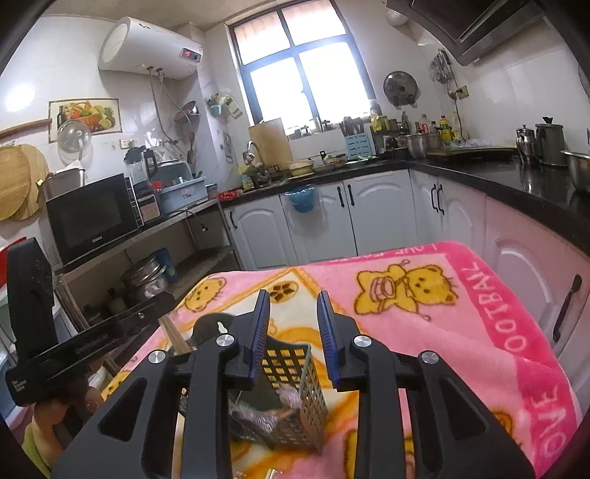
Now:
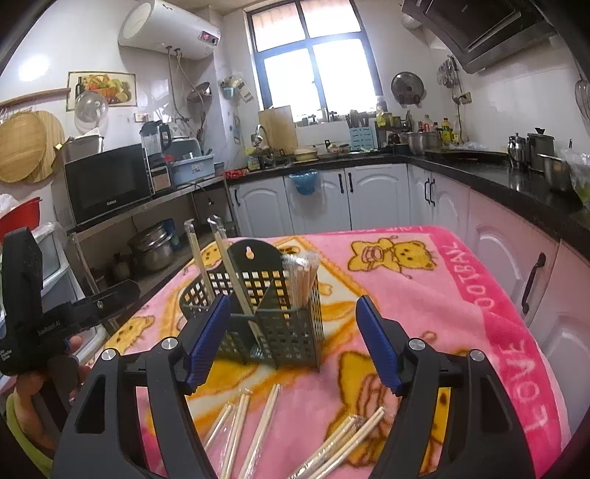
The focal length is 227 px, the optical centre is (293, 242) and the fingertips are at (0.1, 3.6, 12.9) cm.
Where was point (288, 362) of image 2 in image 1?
[283, 445]
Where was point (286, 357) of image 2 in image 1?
[279, 441]
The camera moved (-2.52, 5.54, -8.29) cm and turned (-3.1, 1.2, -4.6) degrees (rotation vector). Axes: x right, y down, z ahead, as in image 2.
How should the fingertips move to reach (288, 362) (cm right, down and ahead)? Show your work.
Match in image 1: (283, 445)
Lens distortion: too large to triangulate
Estimated depth ~ 27.0 cm
Right of the camera ~ -0.6 cm
Down from the camera ~ 15.9 cm
From the fingertips = (right, down, depth) - fingertips = (-0.6, 15.9, 27.0) - (0.1, 3.6, 12.9) = (-0.7, 12.3, 14.1) cm
Between the fingers? no
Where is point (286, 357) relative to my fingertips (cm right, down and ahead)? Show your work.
Match in image 1: (279, 441)
Lens distortion: too large to triangulate
Estimated depth ~ 26.5 cm
Right of the camera ~ -0.8 cm
Down from the camera ~ 14.8 cm
From the fingertips = (right, down, depth) - fingertips = (-0.8, 14.8, 26.5) - (0.1, 3.6, 12.9) = (-0.9, 11.2, 13.6) cm
Between the fingers? no
